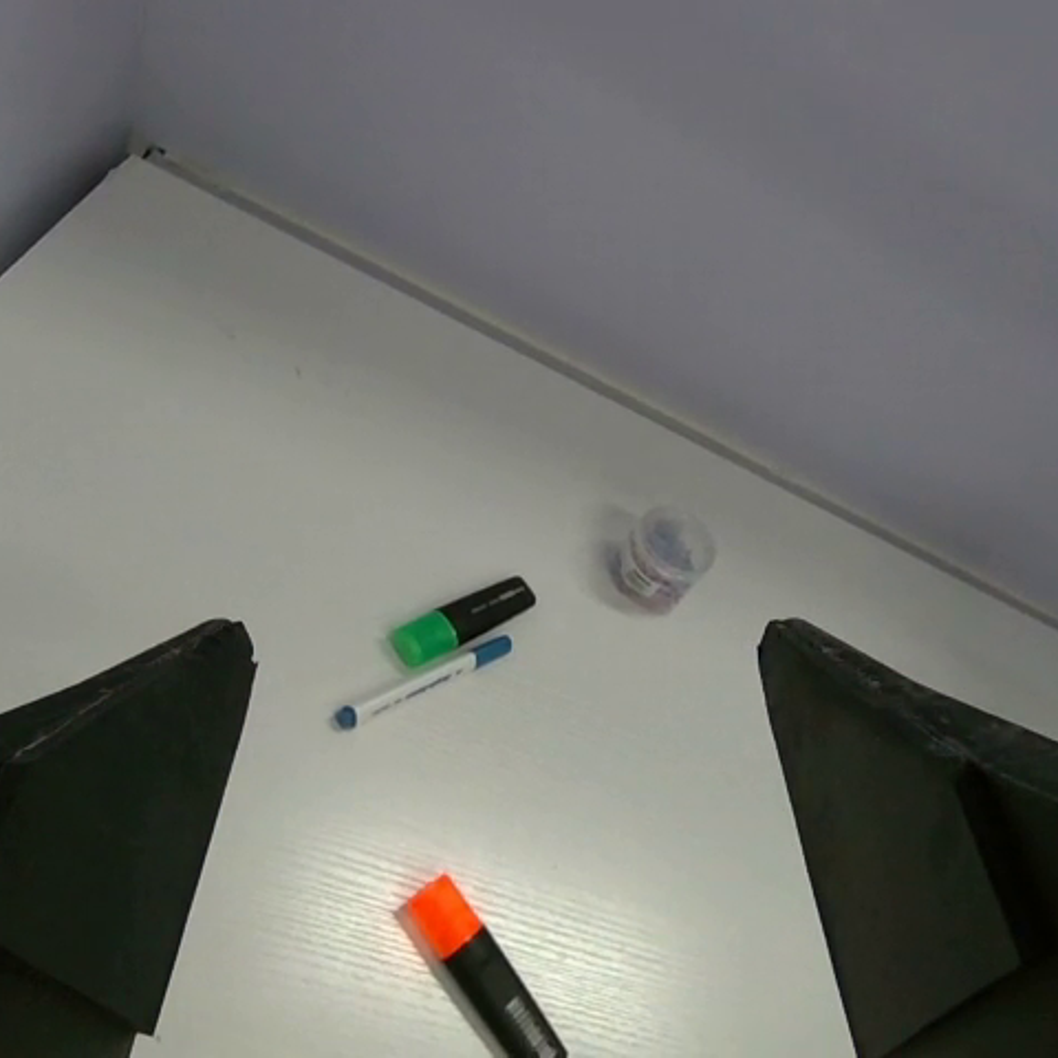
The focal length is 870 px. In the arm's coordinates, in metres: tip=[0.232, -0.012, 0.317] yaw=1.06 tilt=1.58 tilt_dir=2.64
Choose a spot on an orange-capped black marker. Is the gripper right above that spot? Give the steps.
Orange-capped black marker: at (439, 913)
Spot straight below the gripper: (207, 997)
Error right in the image ~ 0.098 m
Error up in the image ~ 0.044 m
Image right, in the arm's axes = (cos(yaw), sin(yaw)) = (cos(1.06), sin(1.06)) = (0.489, 0.872)
Image up, in the arm's axes = (-sin(yaw), cos(yaw)) = (-0.872, 0.489)
Move = error right * image right + error up * image up = 0.098 * (0.489, 0.872) + 0.044 * (-0.872, 0.489) = (0.010, 0.107) m
Target = tip + move = (0.232, -0.012) + (0.010, 0.107) = (0.242, 0.095) m
Length of the move = sqrt(0.010**2 + 0.107**2) = 0.107 m
Lined up (within 0.02 m)? 0.107 >= 0.02, so no
